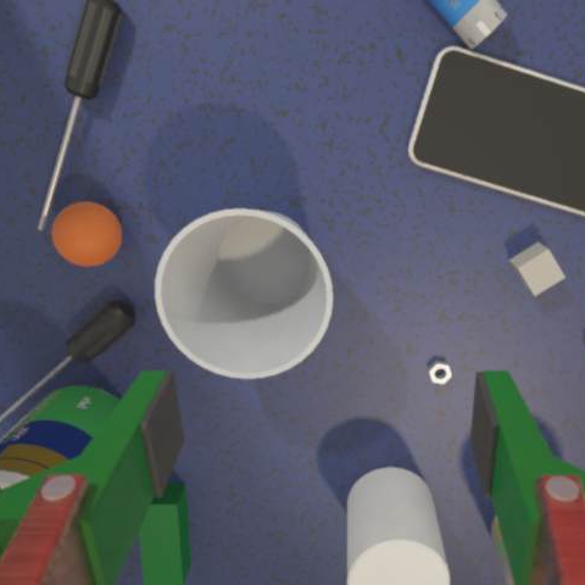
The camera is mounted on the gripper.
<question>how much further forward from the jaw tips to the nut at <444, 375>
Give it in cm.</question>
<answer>24.3 cm.</answer>
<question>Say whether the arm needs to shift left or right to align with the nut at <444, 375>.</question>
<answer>Right.</answer>
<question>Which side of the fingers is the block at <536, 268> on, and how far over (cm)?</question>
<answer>Right by 11.4 cm.</answer>
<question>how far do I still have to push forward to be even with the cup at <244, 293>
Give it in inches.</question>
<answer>9.8 in.</answer>
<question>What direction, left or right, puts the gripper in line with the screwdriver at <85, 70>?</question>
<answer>Left.</answer>
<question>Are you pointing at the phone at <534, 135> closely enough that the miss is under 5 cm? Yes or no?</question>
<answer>No.</answer>
